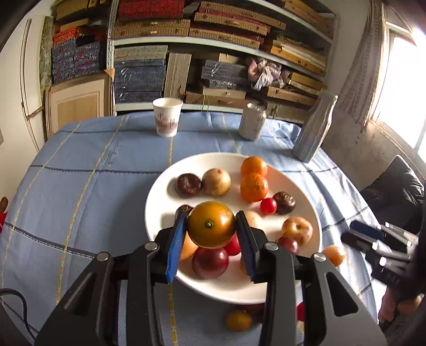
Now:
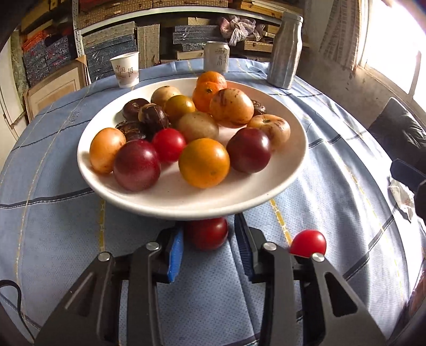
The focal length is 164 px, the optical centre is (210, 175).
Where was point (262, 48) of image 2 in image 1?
[284, 96]
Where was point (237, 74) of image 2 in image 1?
[266, 140]
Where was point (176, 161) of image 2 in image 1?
[232, 252]
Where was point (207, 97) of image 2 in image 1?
[256, 192]
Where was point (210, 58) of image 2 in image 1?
[249, 125]
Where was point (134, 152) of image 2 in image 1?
[215, 258]
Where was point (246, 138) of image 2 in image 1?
[286, 248]
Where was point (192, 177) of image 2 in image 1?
hidden
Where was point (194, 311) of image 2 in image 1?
out of view
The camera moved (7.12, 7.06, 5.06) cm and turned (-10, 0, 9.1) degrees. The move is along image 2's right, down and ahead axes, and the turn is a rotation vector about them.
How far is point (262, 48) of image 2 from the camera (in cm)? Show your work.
Same point in image 1: (284, 96)
Lens distortion: too large to triangulate
Estimated depth ≈ 94.0 cm
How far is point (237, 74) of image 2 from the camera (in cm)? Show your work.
Same point in image 1: (266, 140)
Lens distortion: too large to triangulate
Estimated depth ≈ 39.0 cm
